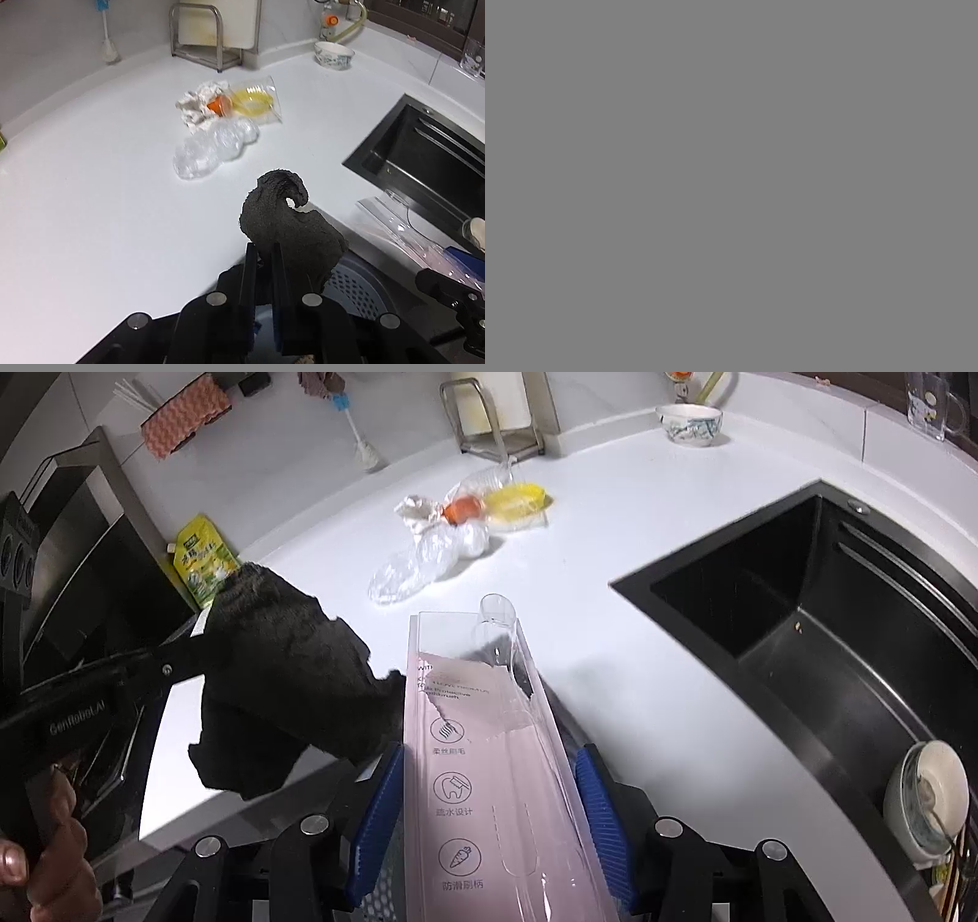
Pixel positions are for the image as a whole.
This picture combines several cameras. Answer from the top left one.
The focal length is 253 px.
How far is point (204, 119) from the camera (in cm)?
38.8
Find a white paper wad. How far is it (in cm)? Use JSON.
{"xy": [198, 102], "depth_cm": 38.5}
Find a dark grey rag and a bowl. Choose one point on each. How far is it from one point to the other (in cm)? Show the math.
Dark grey rag: at (290, 227), depth ≈ 12.6 cm
Bowl: at (334, 55), depth ≈ 58.8 cm
Gap in the image plane ≈ 40.7 cm
Depth gap = 58.8 - 12.6 = 46.2 cm
Distance = sqrt(gap in the image plane^2 + depth gap^2) = sqrt(40.7^2 + 46.2^2) = 61.6 cm
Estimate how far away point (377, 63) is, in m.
0.663
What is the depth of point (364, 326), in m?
0.068
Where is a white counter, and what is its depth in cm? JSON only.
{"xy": [78, 178], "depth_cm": 31.1}
